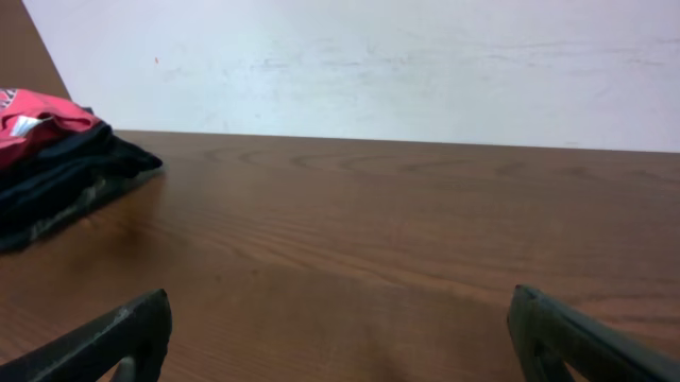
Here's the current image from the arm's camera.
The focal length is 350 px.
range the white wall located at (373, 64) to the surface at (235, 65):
28 centimeters
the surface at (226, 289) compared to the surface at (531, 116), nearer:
the surface at (226, 289)
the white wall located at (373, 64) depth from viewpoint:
58 centimeters
